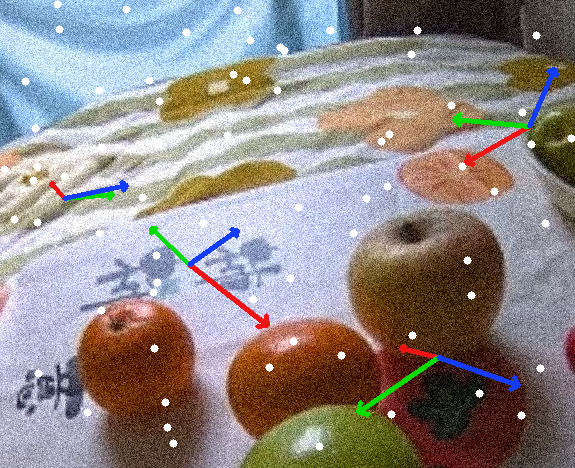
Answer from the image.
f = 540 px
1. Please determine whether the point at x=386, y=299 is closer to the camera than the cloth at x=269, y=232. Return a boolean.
True
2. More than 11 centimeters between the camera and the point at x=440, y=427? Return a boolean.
True
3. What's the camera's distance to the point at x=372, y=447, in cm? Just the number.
11
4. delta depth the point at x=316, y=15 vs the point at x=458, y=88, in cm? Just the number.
57
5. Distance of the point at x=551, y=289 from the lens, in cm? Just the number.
27
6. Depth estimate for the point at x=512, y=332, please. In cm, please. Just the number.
25
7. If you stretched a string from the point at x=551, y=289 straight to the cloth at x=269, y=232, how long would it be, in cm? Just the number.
18
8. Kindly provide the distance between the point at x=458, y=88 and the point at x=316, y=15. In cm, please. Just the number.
74
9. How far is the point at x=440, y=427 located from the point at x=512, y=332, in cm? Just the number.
7
